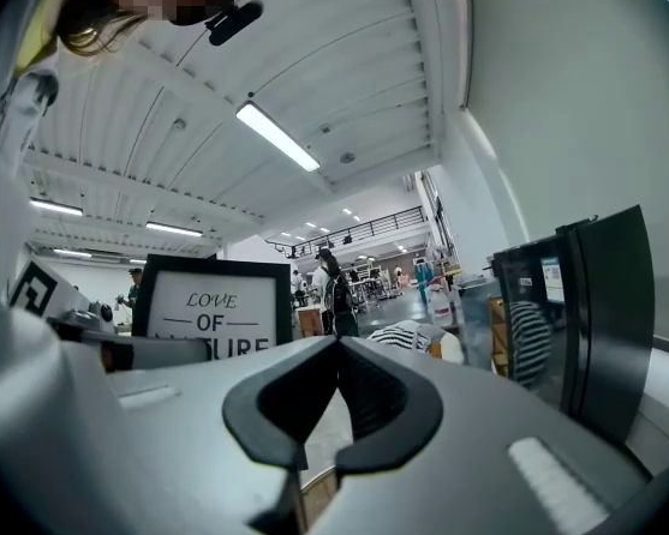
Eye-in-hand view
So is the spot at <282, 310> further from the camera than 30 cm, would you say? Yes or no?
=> no
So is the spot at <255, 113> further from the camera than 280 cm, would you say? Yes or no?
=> no
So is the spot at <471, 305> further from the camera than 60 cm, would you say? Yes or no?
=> yes
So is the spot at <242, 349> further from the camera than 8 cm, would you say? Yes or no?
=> yes
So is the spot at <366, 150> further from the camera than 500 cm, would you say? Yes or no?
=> no
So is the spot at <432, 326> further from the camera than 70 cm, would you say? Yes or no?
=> yes
